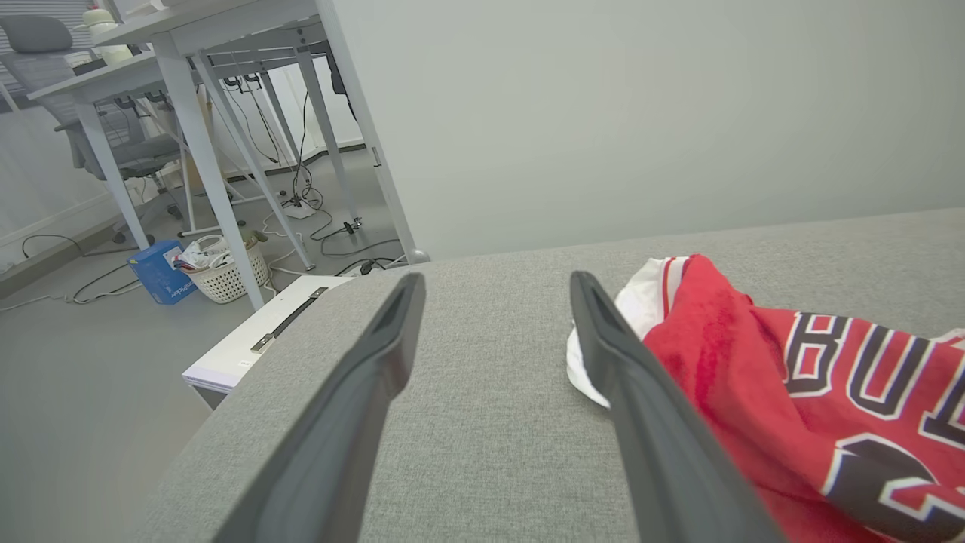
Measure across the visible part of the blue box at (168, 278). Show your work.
Physical size ≈ 21.0 cm
Edge pixels: (150, 247), (180, 299)
Size in the image = √((180 − 150)² + (299 − 247)²) = 60 px
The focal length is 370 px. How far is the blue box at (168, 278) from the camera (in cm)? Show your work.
Depth = focal length × physical size / size in the image = 370 × 21.0 / 60 = 129.5 cm
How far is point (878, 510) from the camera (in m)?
0.123
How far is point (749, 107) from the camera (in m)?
0.494
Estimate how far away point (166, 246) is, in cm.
128.5
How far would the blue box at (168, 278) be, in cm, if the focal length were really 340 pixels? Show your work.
Depth = focal length × physical size / size in the image = 340 × 21.0 / 60 = 119.0 cm
